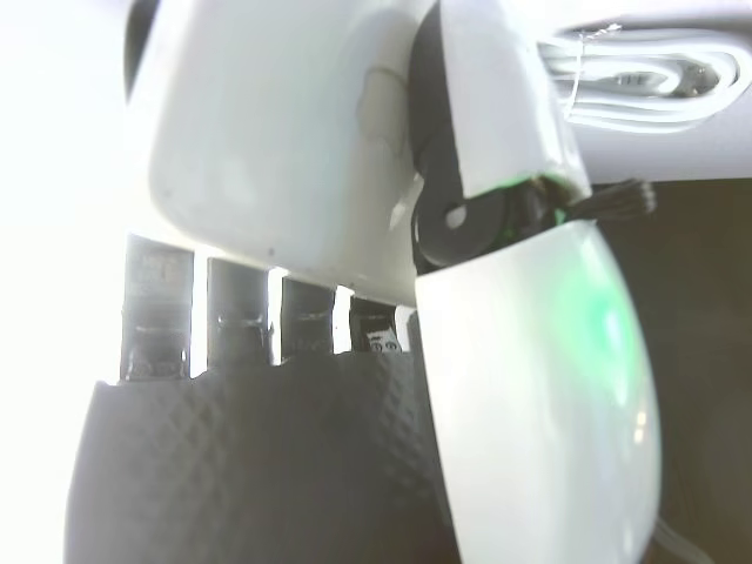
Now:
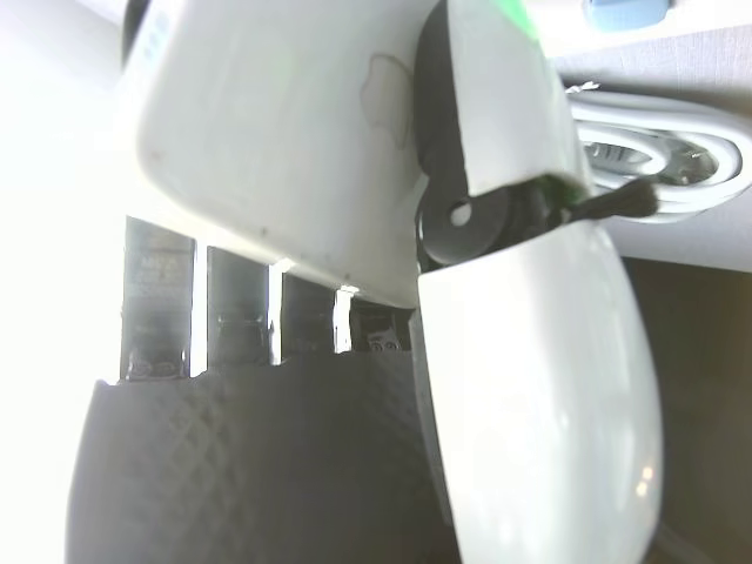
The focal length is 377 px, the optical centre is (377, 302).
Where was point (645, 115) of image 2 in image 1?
[660, 44]
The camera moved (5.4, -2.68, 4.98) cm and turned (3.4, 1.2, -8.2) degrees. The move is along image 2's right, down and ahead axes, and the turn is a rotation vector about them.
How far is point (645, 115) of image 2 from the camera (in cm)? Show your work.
In image 1: (660, 44)
Lens distortion: too large to triangulate
Estimated depth: about 15.5 cm
